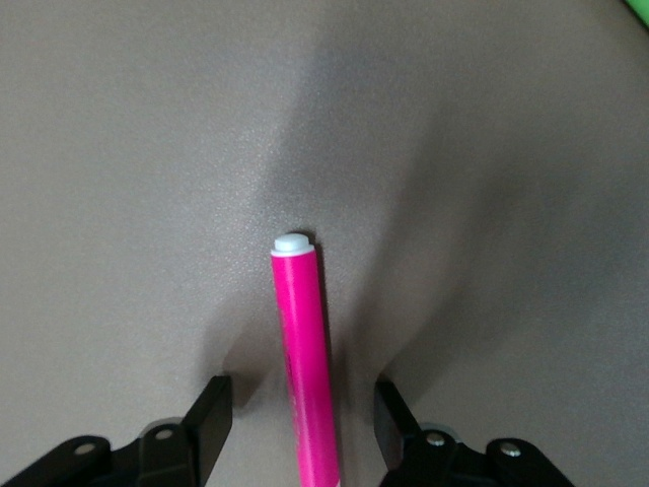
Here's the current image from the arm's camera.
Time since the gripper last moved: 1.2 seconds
Prompt: what is distance of the magenta marker at [308, 369] to the camera
Answer in inches.
Response: The magenta marker at [308, 369] sits about 5.2 in away.

Prompt: What's the distance to the surface at [321, 79] from the camera position in inches?
Response: The surface at [321, 79] sits about 5.1 in away.

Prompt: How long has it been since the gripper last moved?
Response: 1.2 seconds

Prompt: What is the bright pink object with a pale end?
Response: A marker

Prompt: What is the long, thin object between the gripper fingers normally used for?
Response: Drawing or writing

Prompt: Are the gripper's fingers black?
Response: Yes, the gripper's fingers are black.

